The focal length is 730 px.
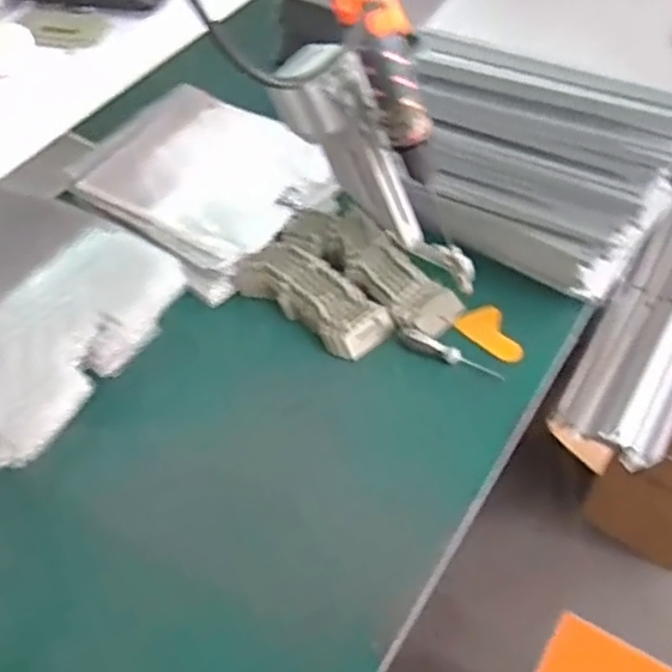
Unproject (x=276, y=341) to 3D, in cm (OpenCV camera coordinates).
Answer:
(-8.9, 1.0, 110.7)

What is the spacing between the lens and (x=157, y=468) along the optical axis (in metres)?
1.08

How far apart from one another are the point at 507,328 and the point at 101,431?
0.62m

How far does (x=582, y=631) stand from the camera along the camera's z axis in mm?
1009

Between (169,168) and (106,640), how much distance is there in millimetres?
694

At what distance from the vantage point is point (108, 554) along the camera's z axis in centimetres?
104.4

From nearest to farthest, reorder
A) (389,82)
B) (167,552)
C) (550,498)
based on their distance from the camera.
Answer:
(389,82) → (167,552) → (550,498)

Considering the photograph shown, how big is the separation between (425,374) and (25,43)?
0.65 m

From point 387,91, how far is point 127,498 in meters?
0.75

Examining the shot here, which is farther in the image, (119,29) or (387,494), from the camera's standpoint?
(387,494)

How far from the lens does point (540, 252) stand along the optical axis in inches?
39.93

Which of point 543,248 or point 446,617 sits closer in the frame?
point 543,248

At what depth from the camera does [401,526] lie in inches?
43.21

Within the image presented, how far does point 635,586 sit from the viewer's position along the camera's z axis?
1354 millimetres

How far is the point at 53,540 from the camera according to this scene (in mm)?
1012

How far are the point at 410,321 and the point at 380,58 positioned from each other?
0.54 metres

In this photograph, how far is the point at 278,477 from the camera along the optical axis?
111.6cm

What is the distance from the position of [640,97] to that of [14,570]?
97.6cm

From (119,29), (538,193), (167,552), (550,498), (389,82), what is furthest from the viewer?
(550,498)

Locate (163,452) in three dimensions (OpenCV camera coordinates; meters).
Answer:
(-0.254, 0.173, 1.090)

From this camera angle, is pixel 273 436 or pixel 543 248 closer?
pixel 543 248

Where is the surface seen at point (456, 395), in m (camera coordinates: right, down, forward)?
(0.182, 0.090, 1.080)

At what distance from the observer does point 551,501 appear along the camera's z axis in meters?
1.37
